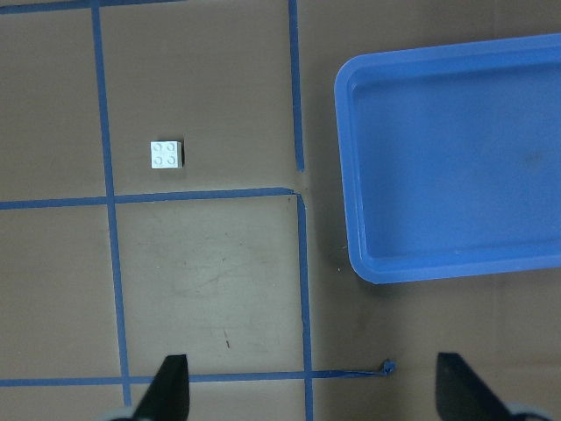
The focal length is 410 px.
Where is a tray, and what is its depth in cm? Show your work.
Pixel: (450, 127)
Edges: (446, 46), (466, 274)
Span in the image = √((466 - 446)² + (274 - 46)²) = 229 px
Actual span ≈ 26.2 cm
Depth = focal length × actual span / span in the image = 410 × 26.2 / 229 = 46.9 cm
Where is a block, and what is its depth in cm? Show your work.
Pixel: (166, 153)
Edges: (151, 155), (181, 155)
Span in the image = 181 - 151 = 30 px
Actual span ≈ 3.7 cm
Depth = focal length × actual span / span in the image = 410 × 3.7 / 30 = 50.6 cm
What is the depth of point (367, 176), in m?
0.501
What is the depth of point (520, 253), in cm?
49.0
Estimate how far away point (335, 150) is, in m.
0.501
